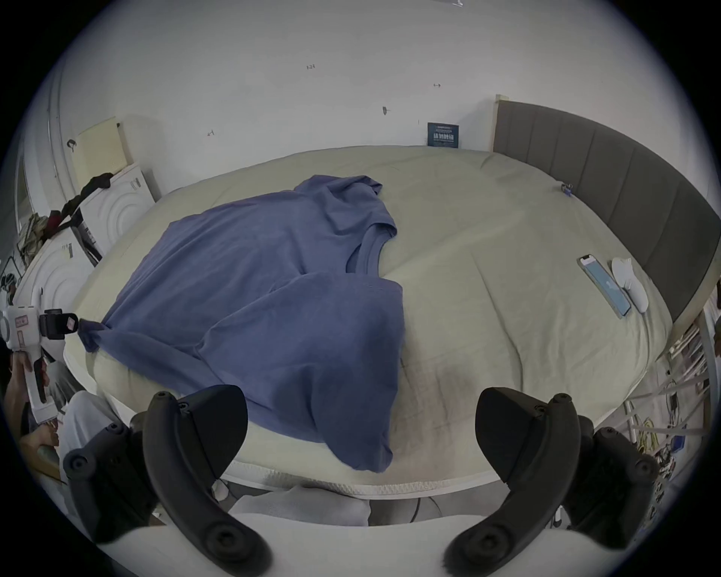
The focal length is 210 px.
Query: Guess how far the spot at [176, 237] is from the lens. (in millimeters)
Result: 405 millimeters.
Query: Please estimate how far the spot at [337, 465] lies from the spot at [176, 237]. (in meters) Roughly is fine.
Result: I'd say 0.60 meters.
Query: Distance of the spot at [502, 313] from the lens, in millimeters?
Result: I'd estimate 211 millimeters.
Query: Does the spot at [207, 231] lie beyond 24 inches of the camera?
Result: Nope
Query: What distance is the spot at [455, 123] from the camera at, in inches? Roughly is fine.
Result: Roughly 32 inches.
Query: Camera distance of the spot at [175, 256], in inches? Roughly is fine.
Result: Somewhere near 13 inches.
